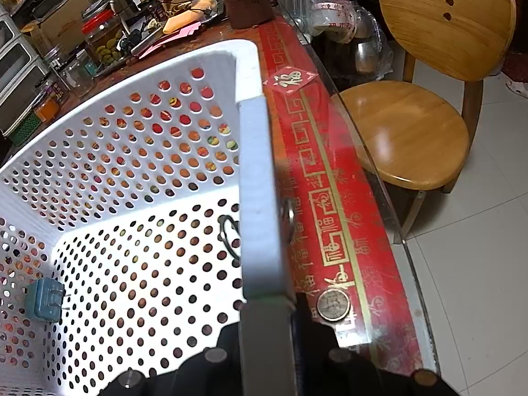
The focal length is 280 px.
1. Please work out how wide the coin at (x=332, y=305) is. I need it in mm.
Approx. 22 millimetres
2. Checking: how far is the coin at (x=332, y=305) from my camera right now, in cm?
Approx. 17.6 centimetres
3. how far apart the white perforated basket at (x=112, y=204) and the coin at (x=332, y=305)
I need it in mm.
Approx. 213 millimetres
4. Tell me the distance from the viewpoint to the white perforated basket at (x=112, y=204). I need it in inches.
Approx. 9.2 inches
